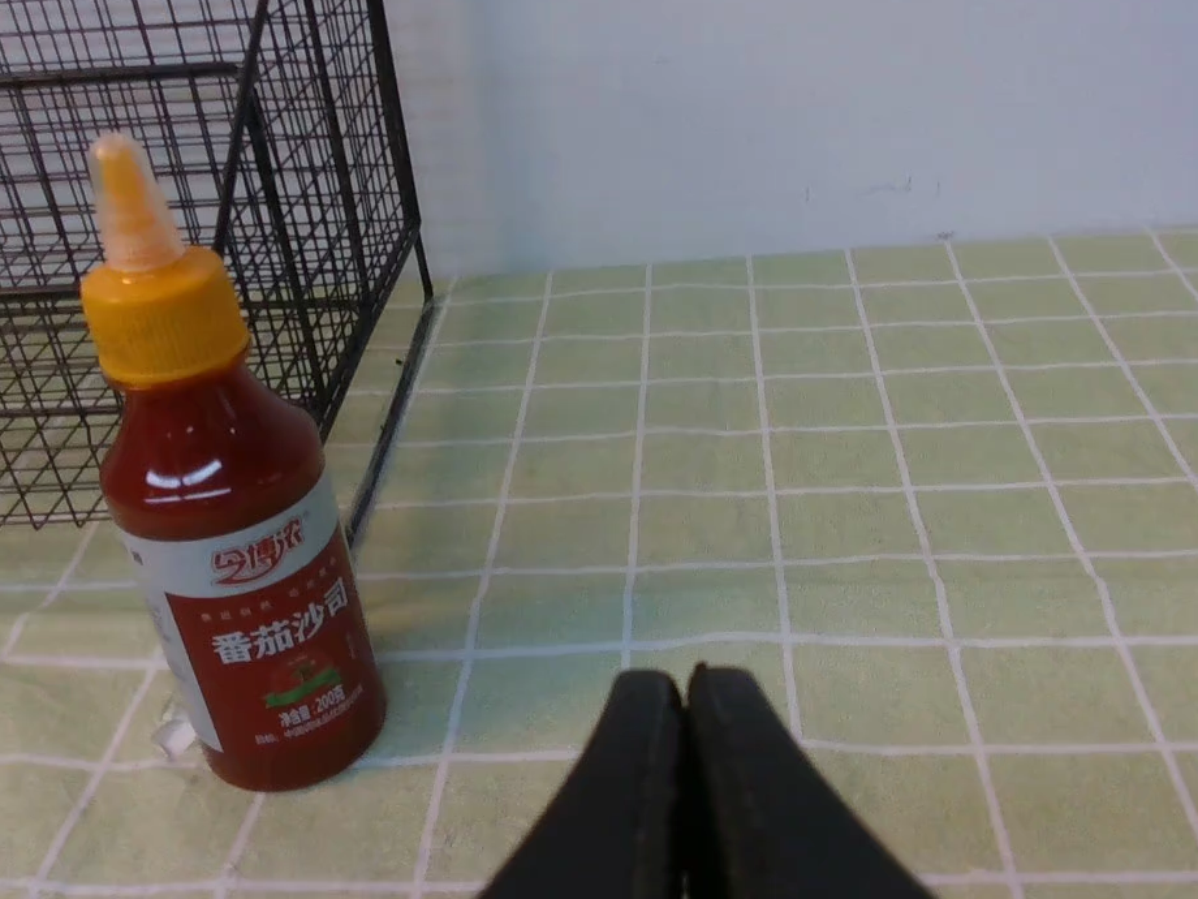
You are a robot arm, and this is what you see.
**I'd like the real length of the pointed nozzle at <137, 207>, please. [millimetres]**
29 millimetres

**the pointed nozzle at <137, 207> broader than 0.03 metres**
nope

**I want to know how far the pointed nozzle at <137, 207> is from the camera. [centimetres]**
25.2 centimetres

